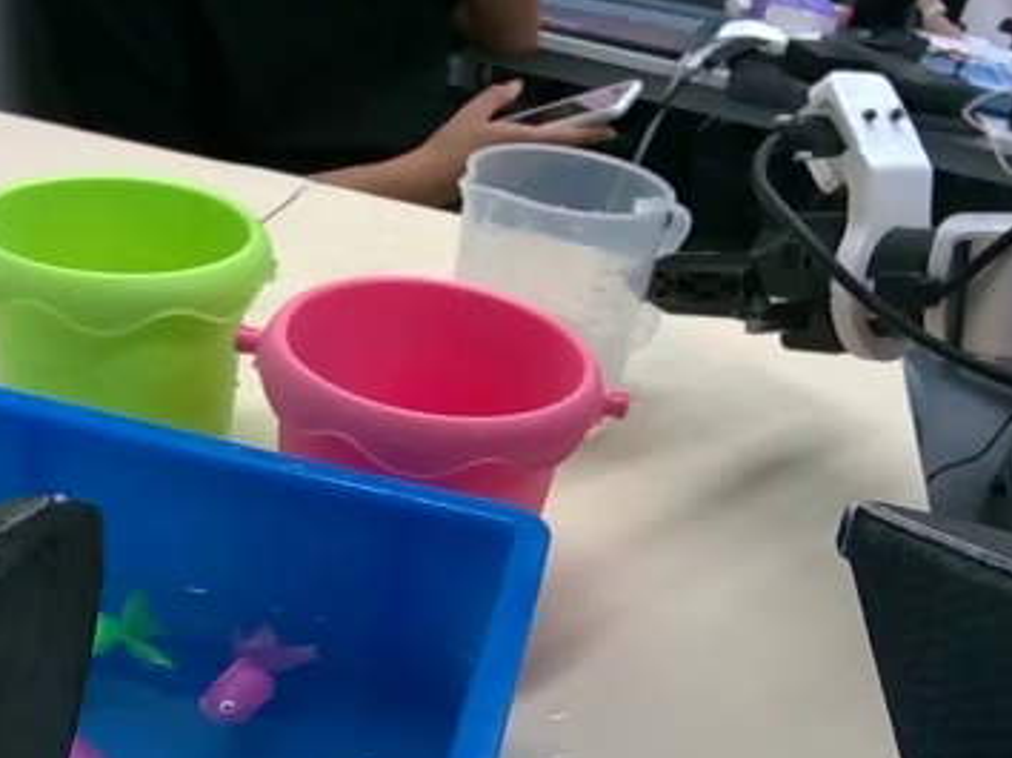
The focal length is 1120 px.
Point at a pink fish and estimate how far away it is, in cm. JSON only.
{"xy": [238, 690], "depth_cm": 30.6}
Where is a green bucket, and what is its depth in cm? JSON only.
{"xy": [87, 324], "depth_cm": 36.8}
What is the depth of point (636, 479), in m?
0.455
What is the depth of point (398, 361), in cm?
40.6
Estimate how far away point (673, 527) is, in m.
0.429
